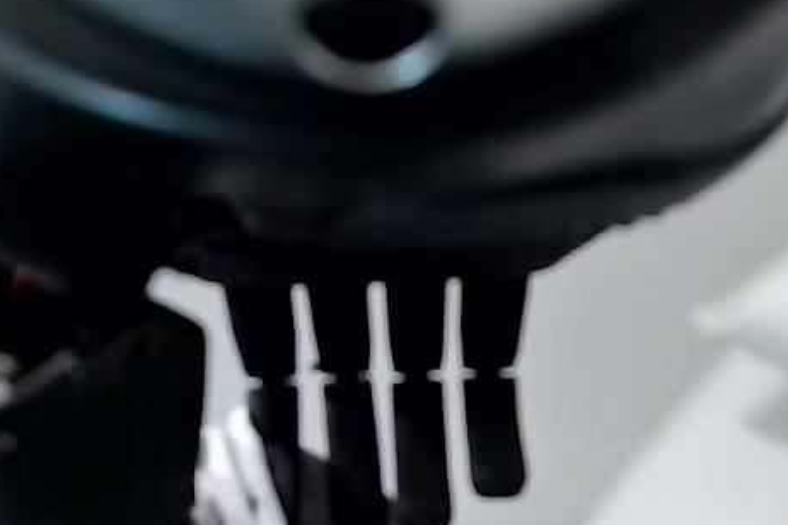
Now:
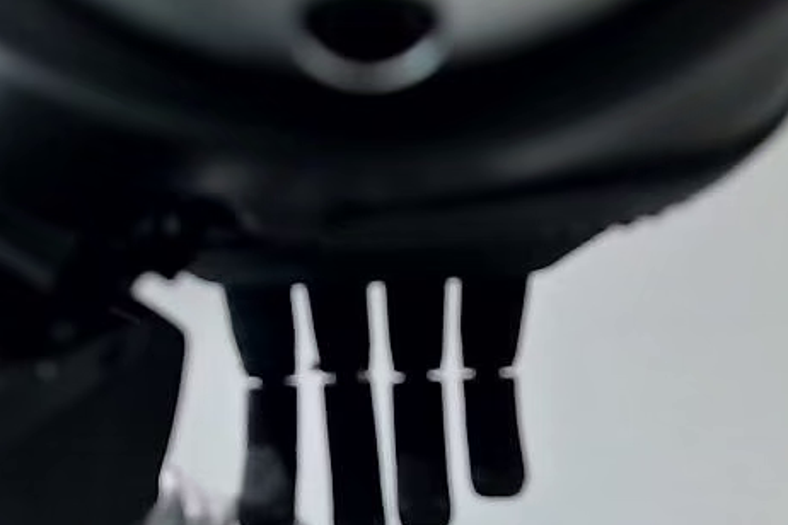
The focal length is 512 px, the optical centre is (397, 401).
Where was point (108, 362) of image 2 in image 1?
on the gripper
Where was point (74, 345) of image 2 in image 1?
on the gripper
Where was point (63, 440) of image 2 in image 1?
on the gripper
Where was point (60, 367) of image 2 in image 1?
on the gripper
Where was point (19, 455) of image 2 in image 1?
on the gripper
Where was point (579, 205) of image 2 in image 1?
on the gripper
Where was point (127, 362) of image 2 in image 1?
on the gripper
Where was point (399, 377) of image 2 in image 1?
on the gripper
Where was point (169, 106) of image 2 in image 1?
on the gripper
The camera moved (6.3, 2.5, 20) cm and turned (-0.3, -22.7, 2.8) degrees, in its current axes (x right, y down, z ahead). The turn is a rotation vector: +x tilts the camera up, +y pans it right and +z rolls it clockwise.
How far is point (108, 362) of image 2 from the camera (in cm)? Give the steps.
Match in image 1: it moves with the camera, so can't triangulate
Depth by eye ~ 6.8 cm
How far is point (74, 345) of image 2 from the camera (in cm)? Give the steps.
Match in image 1: it moves with the camera, so can't triangulate
Depth by eye ~ 6.3 cm
